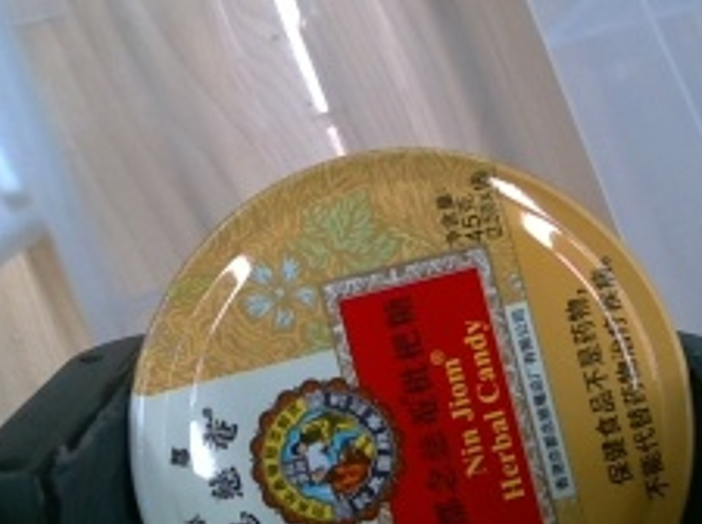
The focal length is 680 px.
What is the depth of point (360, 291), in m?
0.078
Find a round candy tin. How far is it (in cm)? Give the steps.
Pixel: (413, 407)
Endpoints: (132, 422), (687, 422)
Size in the image = 687 − 132 = 555 px
Real size ≈ 6.4 cm
Depth = focal length × real size ÷ size in the image = 680 × 6.4 ÷ 555 = 7.8 cm
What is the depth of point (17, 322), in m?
0.224
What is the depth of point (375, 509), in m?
0.077
